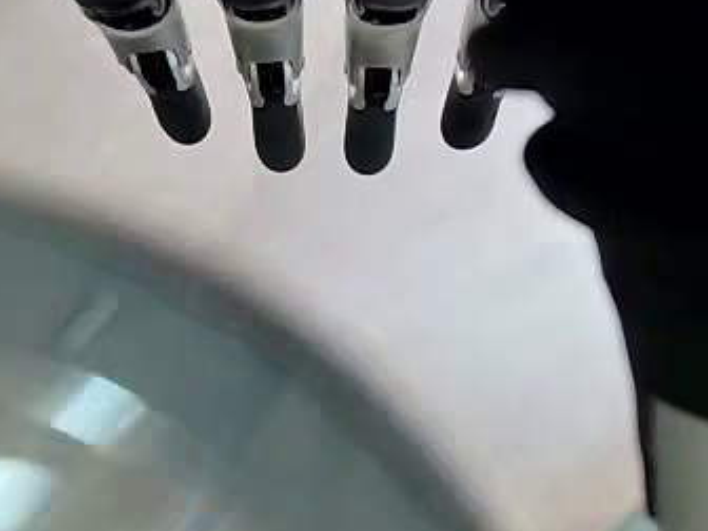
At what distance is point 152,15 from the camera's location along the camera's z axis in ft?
0.42

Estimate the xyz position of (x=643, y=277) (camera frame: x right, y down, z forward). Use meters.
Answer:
(0.030, 0.001, 0.070)

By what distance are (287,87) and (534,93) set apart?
0.327 feet

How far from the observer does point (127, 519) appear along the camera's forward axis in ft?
0.75

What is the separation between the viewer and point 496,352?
0.83m

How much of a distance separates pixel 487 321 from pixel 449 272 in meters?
0.09

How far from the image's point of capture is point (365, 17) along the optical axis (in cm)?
13.1

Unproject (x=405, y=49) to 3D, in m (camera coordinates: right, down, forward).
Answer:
(0.012, -0.048, 0.146)

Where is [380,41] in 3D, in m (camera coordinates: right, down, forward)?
(0.006, -0.048, 0.140)

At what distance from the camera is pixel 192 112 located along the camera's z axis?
173 millimetres

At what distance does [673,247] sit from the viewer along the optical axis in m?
0.07

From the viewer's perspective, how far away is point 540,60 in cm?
6.7

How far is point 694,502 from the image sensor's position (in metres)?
0.08

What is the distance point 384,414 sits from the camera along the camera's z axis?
0.726ft
